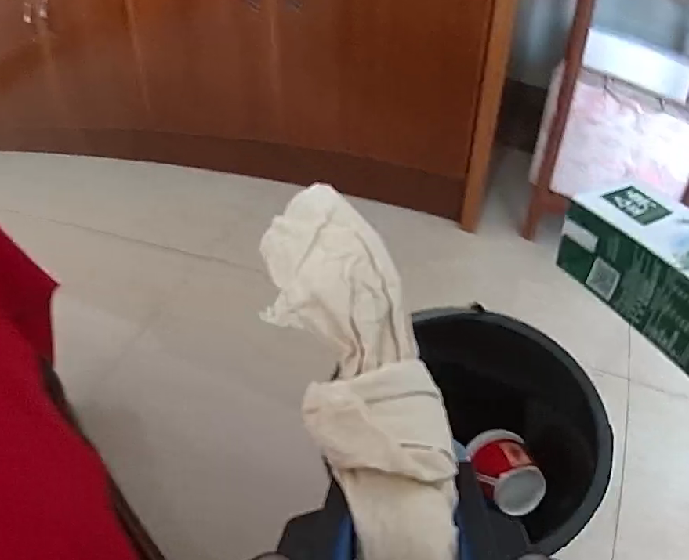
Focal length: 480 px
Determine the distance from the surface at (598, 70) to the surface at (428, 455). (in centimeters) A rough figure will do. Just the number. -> 96
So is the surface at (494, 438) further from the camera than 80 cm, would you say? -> No.
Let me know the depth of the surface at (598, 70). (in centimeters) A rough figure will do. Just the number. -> 79
